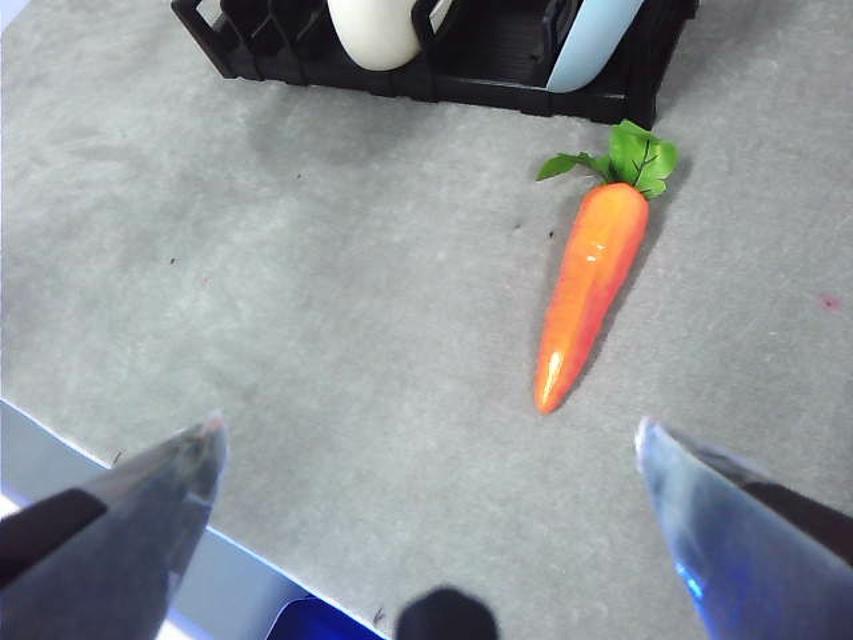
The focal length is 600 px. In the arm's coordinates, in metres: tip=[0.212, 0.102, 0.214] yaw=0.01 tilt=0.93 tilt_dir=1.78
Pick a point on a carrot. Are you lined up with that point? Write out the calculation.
Carrot: at (593, 286)
Going straight down, the gripper lands at: (535, 569)
Offset right in the image ≈ 0.047 m
Offset up in the image ≈ 0.145 m
Image right, in the arm's axes = (cos(yaw), sin(yaw)) = (cos(0.01), sin(0.01)) = (1.000, 0.010)
Image up, in the arm's axes = (-sin(yaw), cos(yaw)) = (-0.010, 1.000)
Move = offset right × image right + offset up × image up = 0.047 × (1.000, 0.010) + 0.145 × (-0.010, 1.000) = (0.046, 0.145) m
Target = tip + move = (0.212, 0.102) + (0.046, 0.145) = (0.258, 0.247) m
Distance to move = √(0.046² + 0.145²) = 0.152 m
Lined up (within 0.02 m)? 0.152 ≥ 0.02, so no
